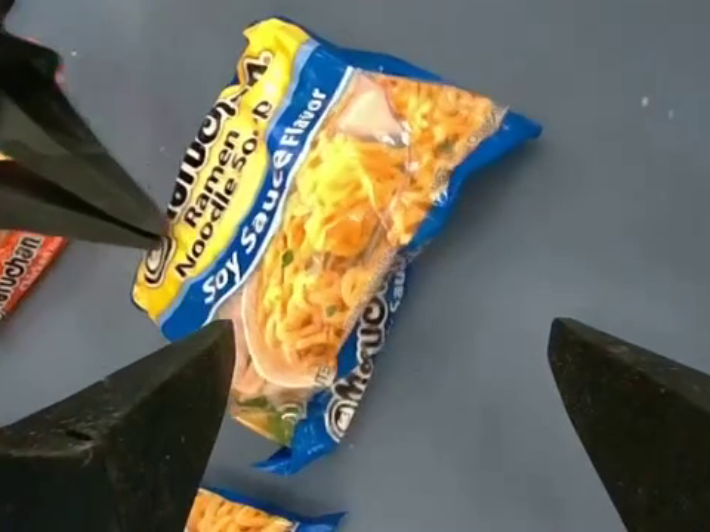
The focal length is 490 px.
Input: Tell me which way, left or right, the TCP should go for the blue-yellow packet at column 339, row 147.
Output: Left.
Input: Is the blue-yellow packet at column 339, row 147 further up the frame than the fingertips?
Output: Yes.
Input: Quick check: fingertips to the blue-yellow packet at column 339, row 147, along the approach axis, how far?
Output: About 5.0cm.
